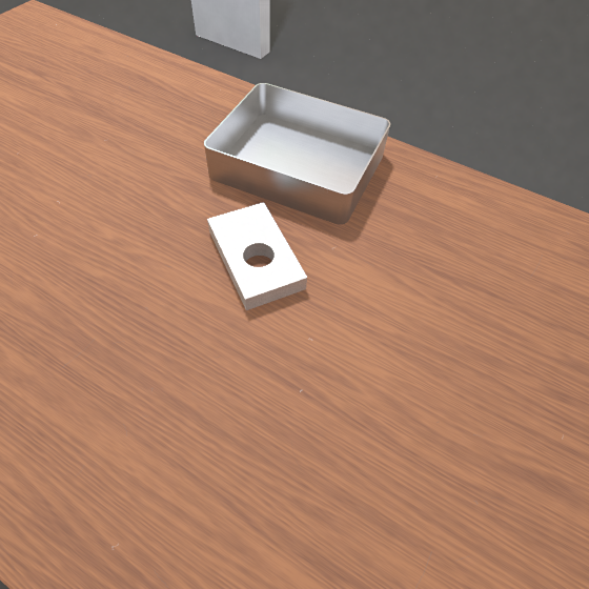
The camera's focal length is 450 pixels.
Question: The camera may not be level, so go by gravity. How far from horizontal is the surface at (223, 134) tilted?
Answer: 90 deg

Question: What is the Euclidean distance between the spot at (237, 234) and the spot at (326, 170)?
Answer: 17 centimetres

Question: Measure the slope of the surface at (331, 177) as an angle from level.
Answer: 0 deg

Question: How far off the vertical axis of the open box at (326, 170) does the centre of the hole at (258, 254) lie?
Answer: 18 centimetres

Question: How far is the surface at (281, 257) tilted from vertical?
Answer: 90 deg

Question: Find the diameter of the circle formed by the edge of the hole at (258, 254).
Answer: 3 centimetres

